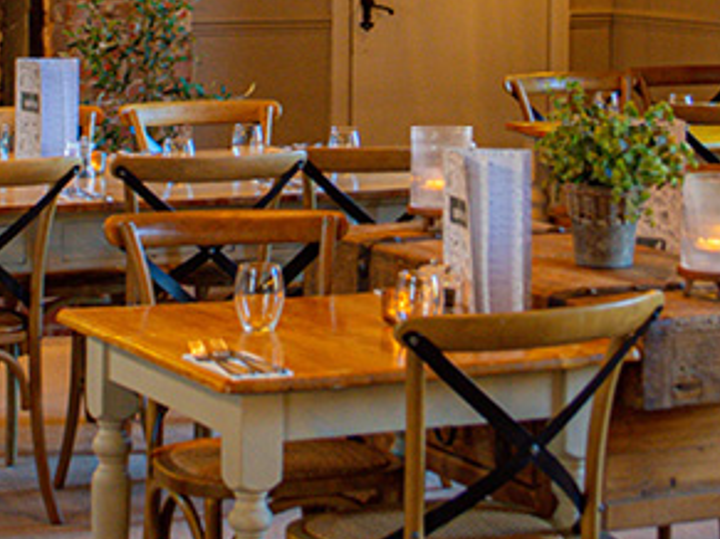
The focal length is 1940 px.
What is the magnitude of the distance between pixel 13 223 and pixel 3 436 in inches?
45.7

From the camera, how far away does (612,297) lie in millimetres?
3407

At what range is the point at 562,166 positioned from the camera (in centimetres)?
359

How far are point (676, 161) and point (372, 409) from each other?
0.95 meters

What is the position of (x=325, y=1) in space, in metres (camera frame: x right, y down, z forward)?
(-0.16, -1.27, 9.21)

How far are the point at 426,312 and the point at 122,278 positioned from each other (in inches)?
89.1

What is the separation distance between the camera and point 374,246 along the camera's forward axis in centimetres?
395

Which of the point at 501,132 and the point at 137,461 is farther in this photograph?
the point at 501,132

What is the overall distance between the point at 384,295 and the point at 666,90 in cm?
580

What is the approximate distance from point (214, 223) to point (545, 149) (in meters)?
0.68

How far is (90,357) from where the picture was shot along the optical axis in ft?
11.1

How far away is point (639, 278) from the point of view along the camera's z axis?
3.56 meters

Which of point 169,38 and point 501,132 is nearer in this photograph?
point 169,38

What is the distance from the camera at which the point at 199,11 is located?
900 centimetres

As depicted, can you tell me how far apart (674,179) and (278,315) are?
2.66 feet

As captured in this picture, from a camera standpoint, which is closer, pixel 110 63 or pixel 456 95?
pixel 110 63

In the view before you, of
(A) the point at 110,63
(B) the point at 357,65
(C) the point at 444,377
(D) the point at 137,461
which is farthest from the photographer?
(B) the point at 357,65

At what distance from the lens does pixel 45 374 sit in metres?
6.56

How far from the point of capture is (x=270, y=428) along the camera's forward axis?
9.48 ft

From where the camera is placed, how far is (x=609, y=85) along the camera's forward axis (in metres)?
7.58

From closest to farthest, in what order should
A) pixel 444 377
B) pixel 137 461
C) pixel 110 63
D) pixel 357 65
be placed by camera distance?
pixel 444 377 < pixel 137 461 < pixel 110 63 < pixel 357 65

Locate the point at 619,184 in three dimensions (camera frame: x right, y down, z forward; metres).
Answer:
(0.47, -0.16, 3.55)

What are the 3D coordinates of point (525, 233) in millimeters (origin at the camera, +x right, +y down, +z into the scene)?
(285, -62, 3344)
